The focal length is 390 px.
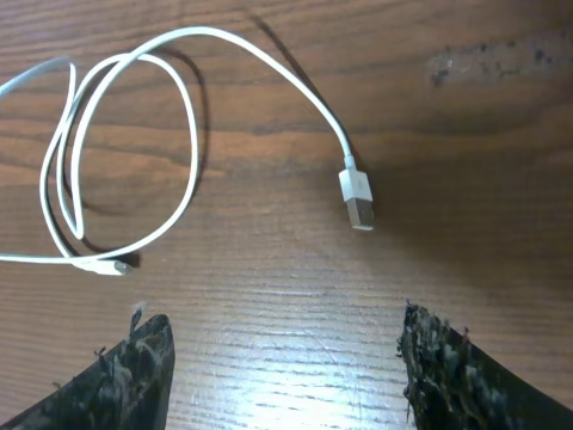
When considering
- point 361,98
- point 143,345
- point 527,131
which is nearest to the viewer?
point 143,345

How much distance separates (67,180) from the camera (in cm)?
22.3

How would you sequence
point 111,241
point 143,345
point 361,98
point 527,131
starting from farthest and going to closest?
point 111,241, point 361,98, point 527,131, point 143,345

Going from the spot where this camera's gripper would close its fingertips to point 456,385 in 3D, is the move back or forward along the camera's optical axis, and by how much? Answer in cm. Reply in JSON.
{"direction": "back", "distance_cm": 2.1}

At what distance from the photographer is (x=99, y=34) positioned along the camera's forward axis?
0.225m

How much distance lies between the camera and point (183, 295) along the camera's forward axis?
19.6 centimetres

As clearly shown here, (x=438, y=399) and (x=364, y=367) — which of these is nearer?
(x=438, y=399)

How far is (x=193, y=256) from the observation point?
0.644ft

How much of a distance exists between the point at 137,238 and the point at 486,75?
184mm

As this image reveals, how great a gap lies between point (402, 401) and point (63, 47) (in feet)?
0.880

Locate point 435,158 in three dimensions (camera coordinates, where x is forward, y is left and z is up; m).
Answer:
(0.168, -0.064, 0.024)

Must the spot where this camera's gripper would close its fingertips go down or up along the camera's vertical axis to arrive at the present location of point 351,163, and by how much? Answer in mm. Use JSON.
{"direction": "up", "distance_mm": 58}

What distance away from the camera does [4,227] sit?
23.4 centimetres

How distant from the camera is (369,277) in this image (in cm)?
17.2

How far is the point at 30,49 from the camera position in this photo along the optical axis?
9.44 inches

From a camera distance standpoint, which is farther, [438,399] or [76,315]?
[76,315]

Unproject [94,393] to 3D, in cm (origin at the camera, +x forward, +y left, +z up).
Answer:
(6.3, 3.2, -2.9)

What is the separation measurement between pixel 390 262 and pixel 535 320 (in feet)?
0.193

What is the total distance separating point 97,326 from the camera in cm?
20.9

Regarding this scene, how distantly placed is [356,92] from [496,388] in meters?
0.145

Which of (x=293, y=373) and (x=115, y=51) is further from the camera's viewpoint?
(x=115, y=51)

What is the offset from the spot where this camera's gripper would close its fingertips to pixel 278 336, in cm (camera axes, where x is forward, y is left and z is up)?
(8.6, 0.1, -2.2)

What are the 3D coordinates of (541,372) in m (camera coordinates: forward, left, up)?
(0.151, -0.099, -0.061)

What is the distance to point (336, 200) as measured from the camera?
0.587 feet

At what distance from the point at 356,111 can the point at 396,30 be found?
0.135 ft

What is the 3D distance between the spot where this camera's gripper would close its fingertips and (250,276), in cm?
9.4

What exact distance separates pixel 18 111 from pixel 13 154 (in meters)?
0.028
